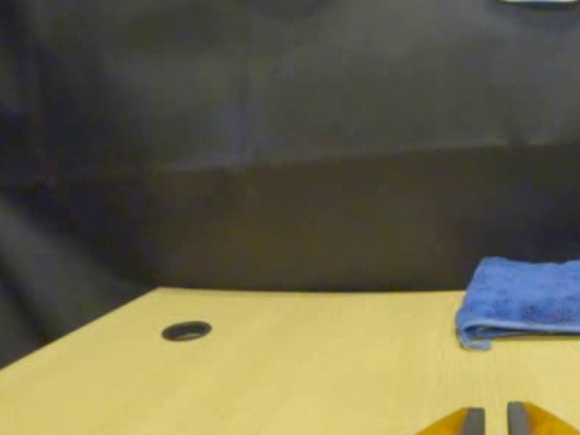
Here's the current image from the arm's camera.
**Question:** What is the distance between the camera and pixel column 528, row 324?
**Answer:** 39.1 cm

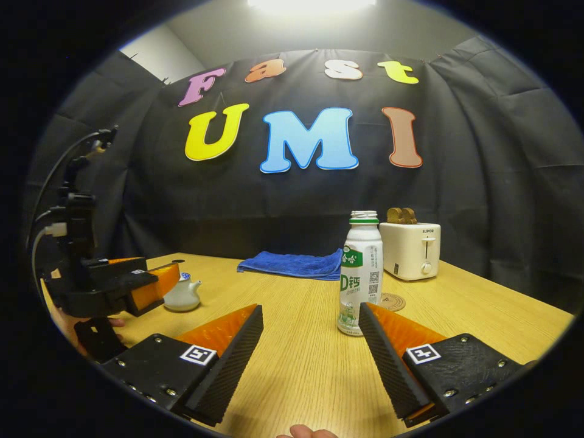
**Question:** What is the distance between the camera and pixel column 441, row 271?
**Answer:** 44.6 cm

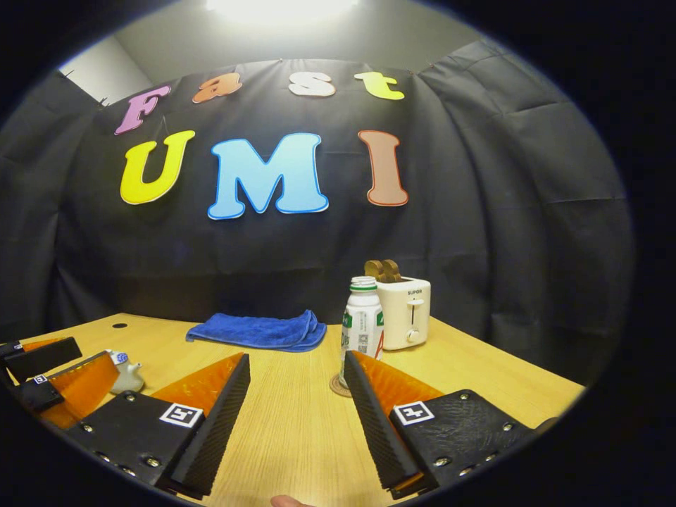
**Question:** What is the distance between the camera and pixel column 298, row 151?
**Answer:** 62.3 cm

